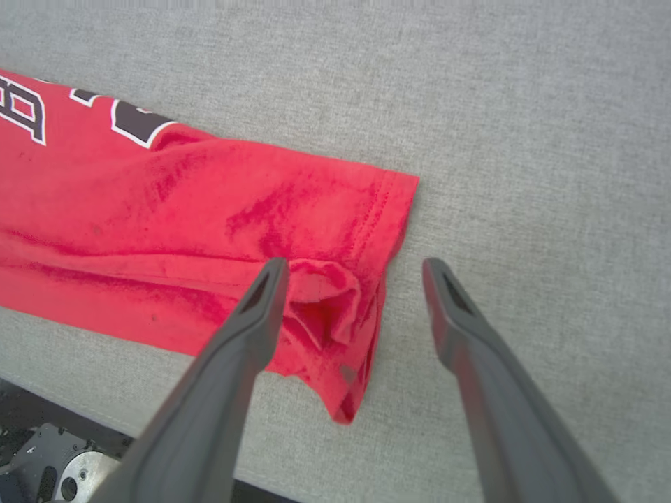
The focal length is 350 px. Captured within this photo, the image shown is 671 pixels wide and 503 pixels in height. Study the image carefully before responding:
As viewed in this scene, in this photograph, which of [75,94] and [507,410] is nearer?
[507,410]

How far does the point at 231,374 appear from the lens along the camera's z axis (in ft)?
0.232

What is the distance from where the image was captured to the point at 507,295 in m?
0.161

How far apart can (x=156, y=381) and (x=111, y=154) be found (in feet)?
0.428

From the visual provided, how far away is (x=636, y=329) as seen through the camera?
15.0 cm

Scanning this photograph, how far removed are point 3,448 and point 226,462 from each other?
1.915 ft

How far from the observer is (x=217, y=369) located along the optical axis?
0.232 ft

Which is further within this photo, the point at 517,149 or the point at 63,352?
the point at 63,352

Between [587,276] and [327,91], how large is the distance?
0.163 metres

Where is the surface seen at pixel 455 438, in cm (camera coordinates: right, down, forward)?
(5.8, 9.1, 16.3)

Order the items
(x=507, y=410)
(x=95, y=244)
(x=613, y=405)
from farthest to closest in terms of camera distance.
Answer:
(x=95, y=244) → (x=613, y=405) → (x=507, y=410)

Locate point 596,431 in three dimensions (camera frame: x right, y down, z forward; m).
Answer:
(0.121, 0.084, 0.150)

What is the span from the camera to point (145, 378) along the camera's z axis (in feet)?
0.653

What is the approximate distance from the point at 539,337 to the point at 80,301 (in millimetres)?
243

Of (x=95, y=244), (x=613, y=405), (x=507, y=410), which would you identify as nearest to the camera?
(x=507, y=410)

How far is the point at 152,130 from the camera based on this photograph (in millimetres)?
186

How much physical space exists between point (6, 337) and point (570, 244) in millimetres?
336

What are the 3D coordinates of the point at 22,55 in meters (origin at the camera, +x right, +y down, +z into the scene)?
(-0.220, -0.138, 0.236)

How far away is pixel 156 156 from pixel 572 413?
0.240 meters

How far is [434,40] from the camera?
0.183 metres

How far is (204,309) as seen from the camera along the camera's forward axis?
0.178 metres

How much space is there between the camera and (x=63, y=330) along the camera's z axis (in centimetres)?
20.9

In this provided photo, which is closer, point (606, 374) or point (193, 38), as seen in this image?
point (606, 374)
